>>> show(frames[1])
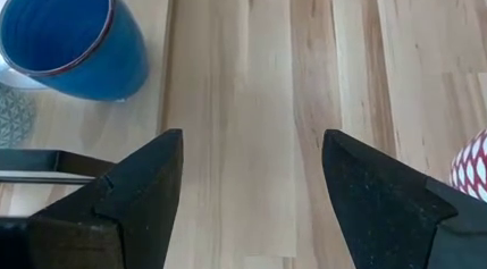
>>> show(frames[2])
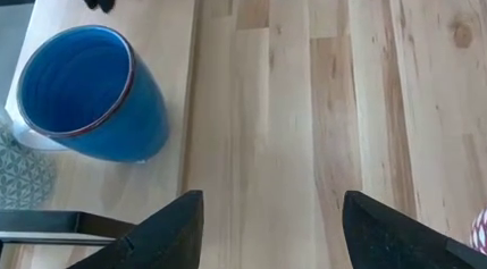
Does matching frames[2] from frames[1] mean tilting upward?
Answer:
yes
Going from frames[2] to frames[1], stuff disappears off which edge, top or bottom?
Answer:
top
